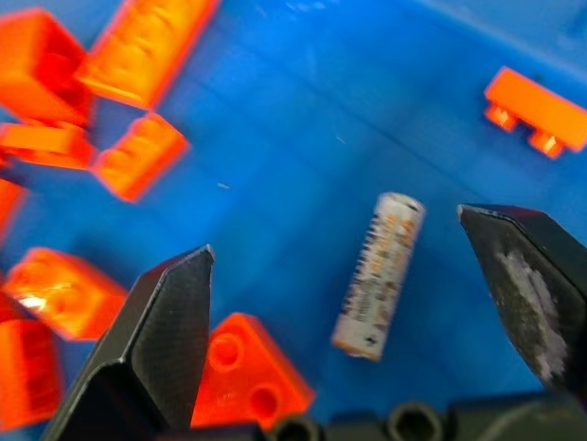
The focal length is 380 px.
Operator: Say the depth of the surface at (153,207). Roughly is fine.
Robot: 133 mm.
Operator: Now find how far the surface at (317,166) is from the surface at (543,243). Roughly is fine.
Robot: 74 mm.
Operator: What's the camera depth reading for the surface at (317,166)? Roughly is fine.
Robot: 130 mm.
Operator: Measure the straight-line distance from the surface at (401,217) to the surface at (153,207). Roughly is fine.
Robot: 85 mm.
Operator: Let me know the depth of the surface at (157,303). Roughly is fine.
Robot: 73 mm.
